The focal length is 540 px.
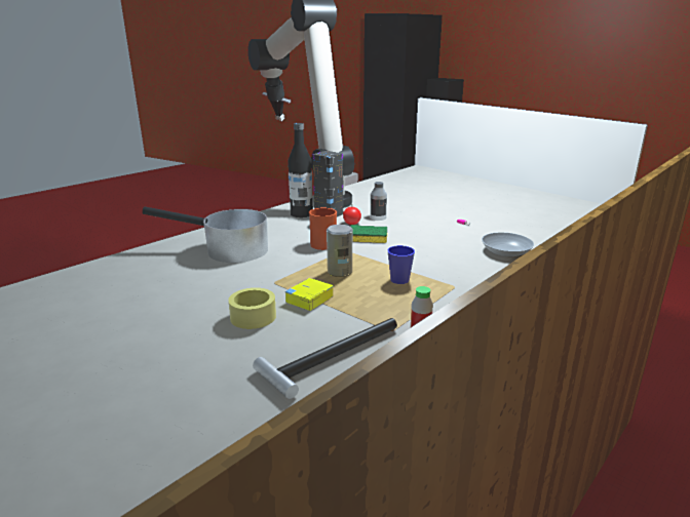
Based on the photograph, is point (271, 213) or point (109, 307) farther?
point (271, 213)

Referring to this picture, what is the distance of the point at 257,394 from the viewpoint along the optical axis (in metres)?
0.943

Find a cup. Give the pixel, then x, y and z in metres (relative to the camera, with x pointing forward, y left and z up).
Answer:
[400, 263], at (1.298, -0.136, -0.011)

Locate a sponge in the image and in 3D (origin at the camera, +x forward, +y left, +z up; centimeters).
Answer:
(370, 234), at (157.4, -7.5, 7.1)

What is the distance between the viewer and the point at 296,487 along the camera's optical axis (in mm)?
520

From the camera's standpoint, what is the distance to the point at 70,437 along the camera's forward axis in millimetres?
854

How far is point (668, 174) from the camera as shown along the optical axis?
1.394 meters

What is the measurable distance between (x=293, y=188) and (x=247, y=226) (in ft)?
0.803

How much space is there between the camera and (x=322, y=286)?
1255mm

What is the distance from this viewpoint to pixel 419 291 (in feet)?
3.485

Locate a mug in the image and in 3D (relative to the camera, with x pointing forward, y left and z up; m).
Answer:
[320,226], at (1.507, 0.067, 0.091)

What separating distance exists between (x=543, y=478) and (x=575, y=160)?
1.191 meters

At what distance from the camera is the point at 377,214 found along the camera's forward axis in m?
1.755

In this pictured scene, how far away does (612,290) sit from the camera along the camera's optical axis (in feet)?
4.169

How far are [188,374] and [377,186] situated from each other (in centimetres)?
94.3

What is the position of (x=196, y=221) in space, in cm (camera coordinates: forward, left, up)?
(149.3, 40.6, 10.3)

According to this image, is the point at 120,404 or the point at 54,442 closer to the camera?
the point at 54,442

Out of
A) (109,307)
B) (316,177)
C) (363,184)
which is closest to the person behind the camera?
(109,307)

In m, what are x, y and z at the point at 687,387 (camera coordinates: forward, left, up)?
(2.291, -1.516, -0.571)

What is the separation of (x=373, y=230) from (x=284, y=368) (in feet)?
2.373
